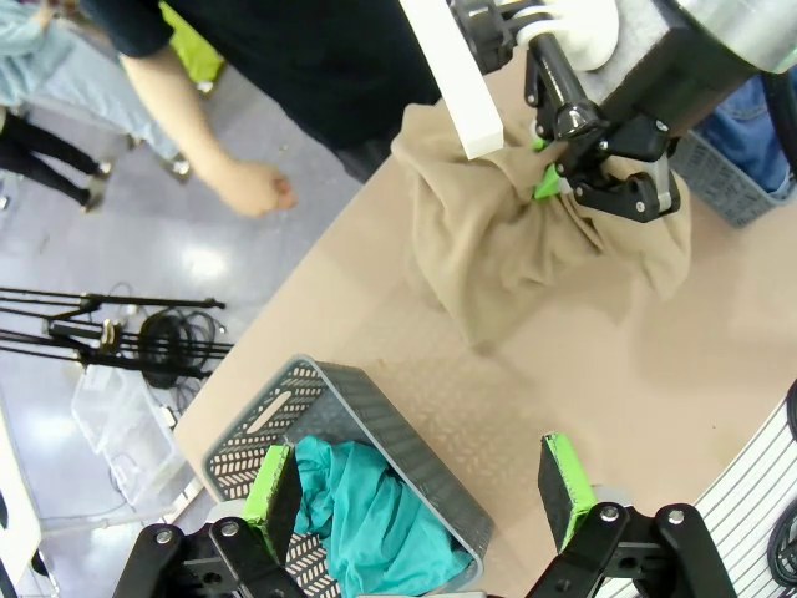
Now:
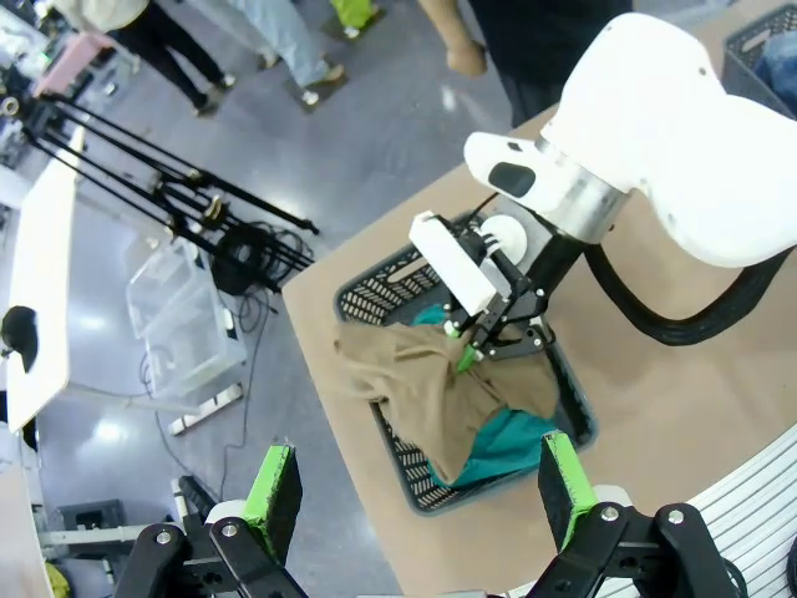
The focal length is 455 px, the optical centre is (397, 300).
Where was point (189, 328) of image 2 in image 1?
[139, 429]
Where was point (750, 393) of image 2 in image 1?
[668, 445]
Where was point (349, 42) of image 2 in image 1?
[206, 98]
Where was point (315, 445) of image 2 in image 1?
hidden
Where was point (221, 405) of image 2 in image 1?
[191, 498]
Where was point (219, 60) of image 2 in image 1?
[91, 151]
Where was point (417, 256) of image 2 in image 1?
[263, 407]
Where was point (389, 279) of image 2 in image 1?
[248, 430]
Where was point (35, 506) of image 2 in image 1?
out of view
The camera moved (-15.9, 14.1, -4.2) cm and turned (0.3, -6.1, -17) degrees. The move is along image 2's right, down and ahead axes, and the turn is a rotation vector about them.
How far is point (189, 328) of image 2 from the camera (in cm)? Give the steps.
Match in image 1: (139, 429)
Lens distortion: too large to triangulate
Depth by eye ≈ 202.2 cm
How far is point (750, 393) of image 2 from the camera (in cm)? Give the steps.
Match in image 1: (668, 445)
Lens distortion: too large to triangulate
Depth by eye ≈ 44.5 cm
